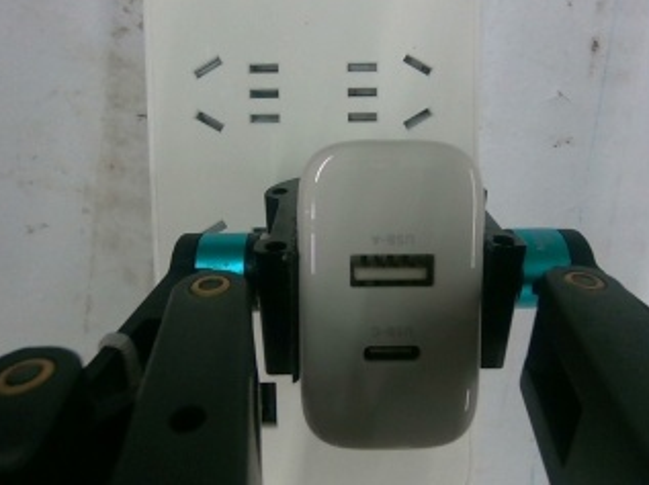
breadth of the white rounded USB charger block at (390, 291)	3.0 centimetres
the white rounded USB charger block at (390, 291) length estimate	5.2 centimetres
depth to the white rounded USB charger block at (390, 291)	7.2 centimetres
